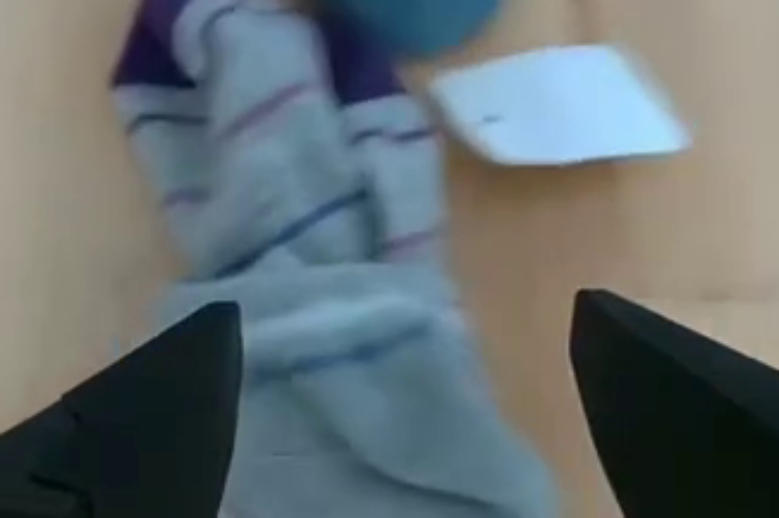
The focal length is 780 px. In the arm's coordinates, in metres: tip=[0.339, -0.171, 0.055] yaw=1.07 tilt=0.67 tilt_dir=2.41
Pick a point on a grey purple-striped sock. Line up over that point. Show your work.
Grey purple-striped sock: at (309, 313)
Going straight down, the gripper lands at: (395, 342)
Error right in the image ≈ -0.013 m
Error up in the image ≈ 0.004 m
Image right, in the arm's axes = (cos(yaw), sin(yaw)) = (cos(1.07), sin(1.07)) = (0.480, 0.877)
Image up, in the arm's axes = (-sin(yaw), cos(yaw)) = (-0.877, 0.480)
Move = error right × image right + error up × image up = -0.013 × (0.480, 0.877) + 0.004 × (-0.877, 0.480) = (-0.010, -0.009) m
Goal = tip + move = (0.339, -0.171) + (-0.010, -0.009) = (0.329, -0.180) m
Length of the move = √((-0.010)² + (-0.009)²) = 0.013 m
Lined up before moving (within 0.02 m)? 0.013 < 0.02, so yes
